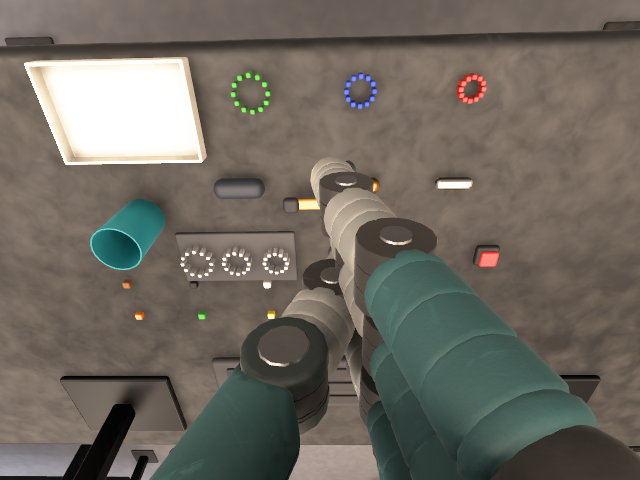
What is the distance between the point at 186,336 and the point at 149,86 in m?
0.431

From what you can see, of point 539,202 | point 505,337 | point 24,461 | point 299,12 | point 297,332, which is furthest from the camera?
point 24,461

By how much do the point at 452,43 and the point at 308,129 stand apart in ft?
0.627

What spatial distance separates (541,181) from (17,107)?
2.253 ft

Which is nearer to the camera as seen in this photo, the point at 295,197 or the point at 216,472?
the point at 216,472

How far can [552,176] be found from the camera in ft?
1.622

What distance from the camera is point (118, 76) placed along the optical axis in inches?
17.01

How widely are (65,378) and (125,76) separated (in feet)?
2.029

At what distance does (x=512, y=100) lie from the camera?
44.3cm

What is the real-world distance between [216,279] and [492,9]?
1.047 meters

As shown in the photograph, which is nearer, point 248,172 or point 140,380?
point 248,172

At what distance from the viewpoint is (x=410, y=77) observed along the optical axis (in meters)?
0.431

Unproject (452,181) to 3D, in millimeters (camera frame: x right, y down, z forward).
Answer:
(176, -78, 485)

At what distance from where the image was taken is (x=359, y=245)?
0.077 metres

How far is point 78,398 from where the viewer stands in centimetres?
75.3

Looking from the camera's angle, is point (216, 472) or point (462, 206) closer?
point (216, 472)

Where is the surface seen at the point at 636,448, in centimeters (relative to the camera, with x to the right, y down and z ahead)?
(162.7, 107.2, 187.9)

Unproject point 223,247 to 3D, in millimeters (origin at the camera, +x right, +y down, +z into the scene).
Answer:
(-146, 11, 555)

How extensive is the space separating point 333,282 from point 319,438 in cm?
85.0

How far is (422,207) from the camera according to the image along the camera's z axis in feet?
1.714

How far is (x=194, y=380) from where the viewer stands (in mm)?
738

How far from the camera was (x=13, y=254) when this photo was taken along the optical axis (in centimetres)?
57.8

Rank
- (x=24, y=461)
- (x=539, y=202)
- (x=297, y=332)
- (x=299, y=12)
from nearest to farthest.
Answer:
1. (x=297, y=332)
2. (x=539, y=202)
3. (x=299, y=12)
4. (x=24, y=461)
